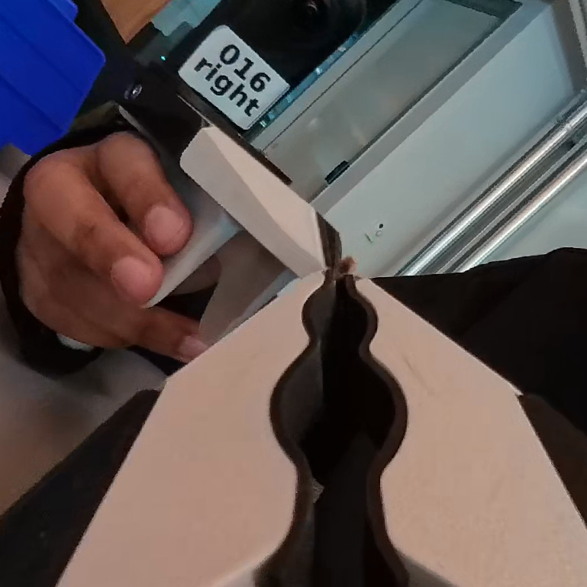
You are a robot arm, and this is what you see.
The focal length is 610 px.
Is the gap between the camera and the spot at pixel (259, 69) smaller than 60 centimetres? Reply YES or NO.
YES
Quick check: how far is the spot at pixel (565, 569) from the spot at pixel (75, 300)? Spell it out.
Twenty centimetres
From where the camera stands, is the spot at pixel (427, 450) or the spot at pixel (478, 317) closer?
The spot at pixel (427, 450)
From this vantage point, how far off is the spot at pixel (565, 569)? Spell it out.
Six centimetres
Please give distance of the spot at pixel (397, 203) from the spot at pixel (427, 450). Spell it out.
Three hundred thirty centimetres
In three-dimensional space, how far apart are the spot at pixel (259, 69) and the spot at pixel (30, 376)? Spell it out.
Sixteen centimetres
